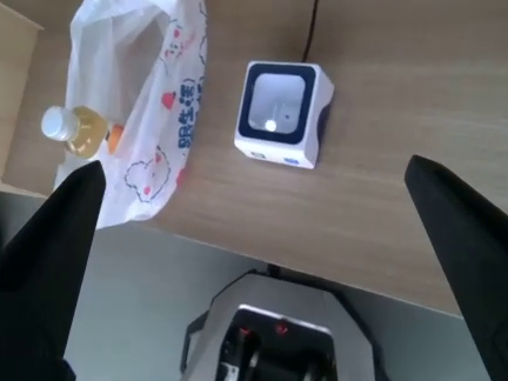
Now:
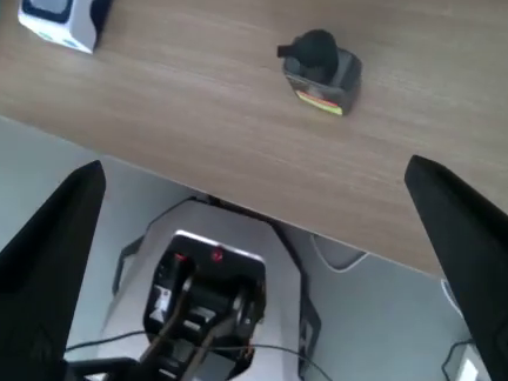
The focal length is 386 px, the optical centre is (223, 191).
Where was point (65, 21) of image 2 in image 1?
[297, 142]
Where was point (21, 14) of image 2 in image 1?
[239, 138]
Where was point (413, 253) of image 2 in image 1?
out of view
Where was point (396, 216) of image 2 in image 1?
out of view
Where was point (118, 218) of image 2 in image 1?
hidden
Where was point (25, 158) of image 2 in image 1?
[144, 255]
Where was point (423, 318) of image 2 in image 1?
out of view
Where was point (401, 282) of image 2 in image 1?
out of view
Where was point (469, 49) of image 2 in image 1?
out of view
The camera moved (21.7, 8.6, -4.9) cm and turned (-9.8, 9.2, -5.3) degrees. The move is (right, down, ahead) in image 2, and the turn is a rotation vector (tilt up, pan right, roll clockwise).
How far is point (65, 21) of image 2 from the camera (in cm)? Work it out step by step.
In image 1: (297, 142)
Lens distortion: small
With the camera's turn undone = (297, 142) rotated by (9.8, -9.2, 5.3) degrees = (243, 79)
Shift in x = 243 - 65 = 178 px
Pixels from centre = 243 - 223 = 20 px
Depth = (focal length * move right - pixels from centre * move ahead) / shift = (386 * 21.7 - 20 * (-4.9)) / 178 = (8376.2 - (-98)) / 178 = 8474.2 / 178 = 47.6 cm
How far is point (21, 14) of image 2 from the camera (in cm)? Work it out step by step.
In image 1: (239, 138)
Lens distortion: small
With the camera's turn undone = (239, 138) rotated by (9.8, -9.2, 5.3) degrees = (184, 67)
Shift in x = 184 - 21 = 163 px
Pixels from centre = 184 - 223 = -39 px
Depth = (focal length * move right - pixels from centre * move ahead) / shift = (386 * 21.7 - (-39) * (-4.9)) / 163 = (8376.2 - 191.1) / 163 = 8185.1 / 163 = 50.2 cm
